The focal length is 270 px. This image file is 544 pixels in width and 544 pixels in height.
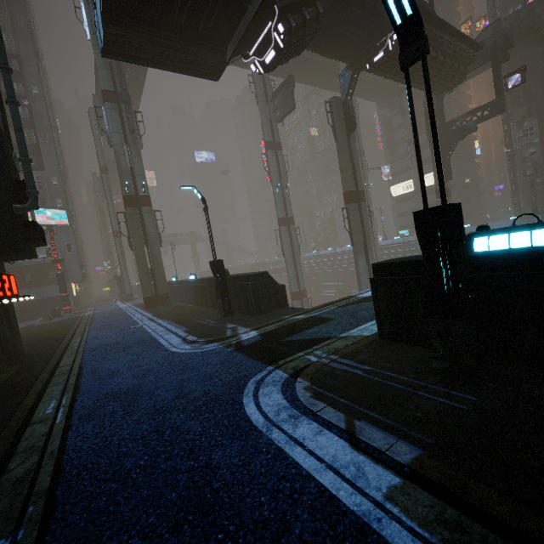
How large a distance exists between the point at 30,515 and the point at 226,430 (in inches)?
99.1

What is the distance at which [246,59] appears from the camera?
16.5m

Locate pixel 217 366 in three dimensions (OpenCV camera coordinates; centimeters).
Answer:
(-146, 253, 727)

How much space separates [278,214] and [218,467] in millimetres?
30219

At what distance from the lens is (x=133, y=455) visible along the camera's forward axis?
418cm

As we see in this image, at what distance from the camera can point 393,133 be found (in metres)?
60.9

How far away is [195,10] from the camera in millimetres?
12180

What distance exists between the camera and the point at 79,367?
31.2ft

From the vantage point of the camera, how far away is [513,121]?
4284cm

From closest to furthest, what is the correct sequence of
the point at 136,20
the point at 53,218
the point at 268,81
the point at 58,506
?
the point at 58,506 < the point at 136,20 < the point at 53,218 < the point at 268,81

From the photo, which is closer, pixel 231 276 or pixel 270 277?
pixel 270 277

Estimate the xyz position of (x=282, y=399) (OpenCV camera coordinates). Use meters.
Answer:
(0.20, 2.36, 5.05)

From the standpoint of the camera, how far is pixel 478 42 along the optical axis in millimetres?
26188

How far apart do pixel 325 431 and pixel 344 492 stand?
108 centimetres

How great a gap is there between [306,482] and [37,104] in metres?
51.5

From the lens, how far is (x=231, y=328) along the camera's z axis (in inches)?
446

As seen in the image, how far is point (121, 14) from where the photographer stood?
464 inches

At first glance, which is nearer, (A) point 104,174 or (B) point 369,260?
(B) point 369,260

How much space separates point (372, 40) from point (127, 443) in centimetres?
2714

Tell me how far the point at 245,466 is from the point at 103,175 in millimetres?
44106

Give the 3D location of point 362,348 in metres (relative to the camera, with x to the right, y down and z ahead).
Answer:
(2.24, 1.90, 6.73)

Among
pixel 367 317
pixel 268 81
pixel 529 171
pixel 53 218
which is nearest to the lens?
pixel 367 317
